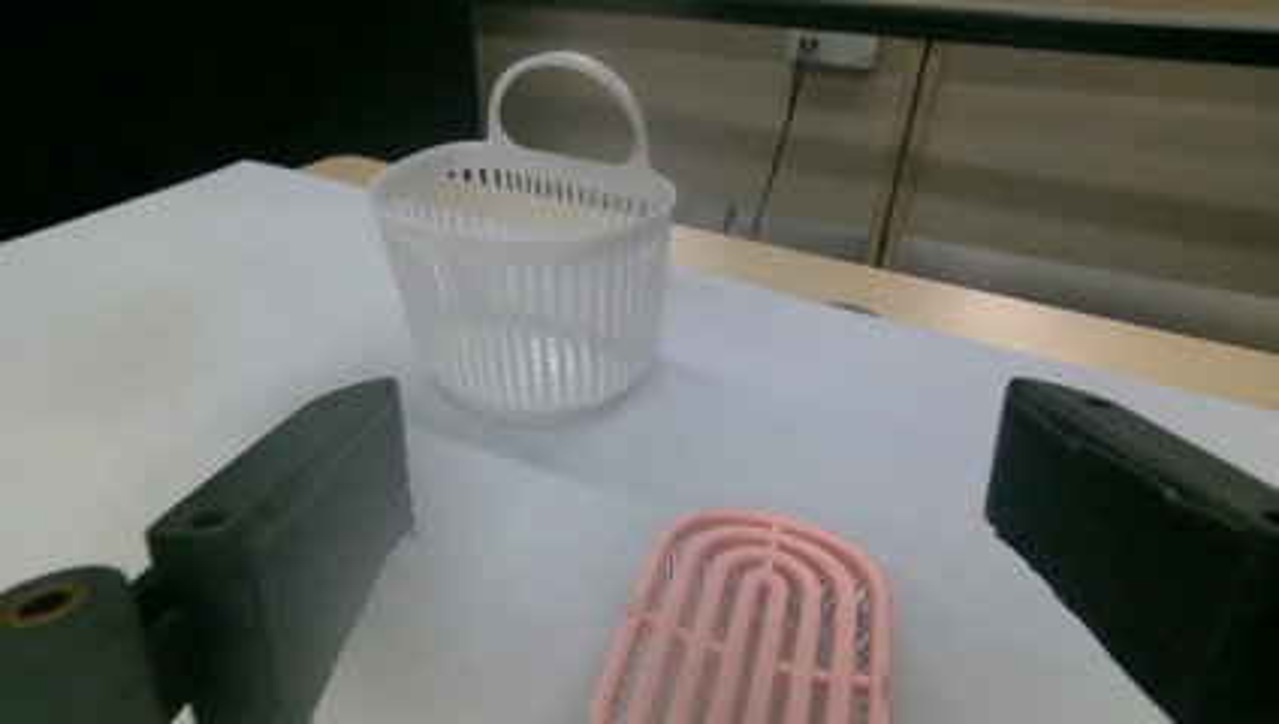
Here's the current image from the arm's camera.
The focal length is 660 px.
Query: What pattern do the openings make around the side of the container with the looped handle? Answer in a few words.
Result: Narrow vertical slits
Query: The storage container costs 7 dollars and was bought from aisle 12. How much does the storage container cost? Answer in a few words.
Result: 7 dollars
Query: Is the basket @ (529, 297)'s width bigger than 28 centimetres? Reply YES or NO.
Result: NO
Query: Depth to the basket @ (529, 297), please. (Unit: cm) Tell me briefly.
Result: Maybe 26.1 centimetres.
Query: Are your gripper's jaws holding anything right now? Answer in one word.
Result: No
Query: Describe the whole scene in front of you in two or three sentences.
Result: A white basket with a looped handle stands on a white-covered table, and a pink item with curved, open bars lies nearer to you. Your two dark gripper jaws are open at the left and right. Behind the table are beige panels with a white outlet and a dark cord.
